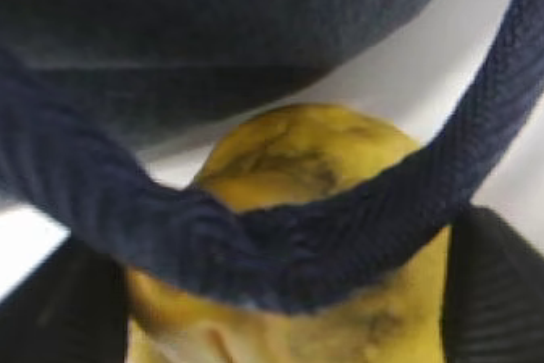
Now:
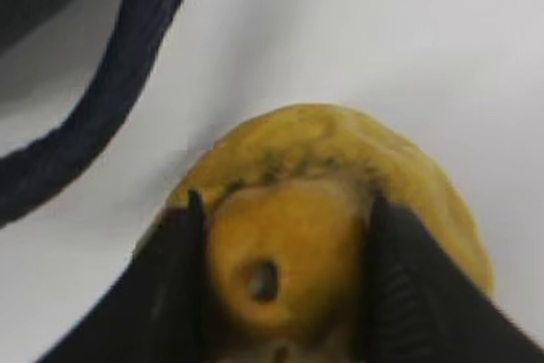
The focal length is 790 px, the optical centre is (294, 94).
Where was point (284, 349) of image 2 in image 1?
moved
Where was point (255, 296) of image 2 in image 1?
moved
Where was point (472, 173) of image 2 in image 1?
out of view
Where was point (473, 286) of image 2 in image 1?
on the gripper
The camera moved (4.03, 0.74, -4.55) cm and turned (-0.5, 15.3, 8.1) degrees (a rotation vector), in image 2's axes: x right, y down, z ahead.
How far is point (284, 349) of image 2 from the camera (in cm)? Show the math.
Same point in image 1: it moved, so can't triangulate
Estimated depth: about 10.3 cm
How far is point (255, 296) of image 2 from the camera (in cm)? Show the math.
Same point in image 1: it moved, so can't triangulate
Estimated depth: about 10.1 cm
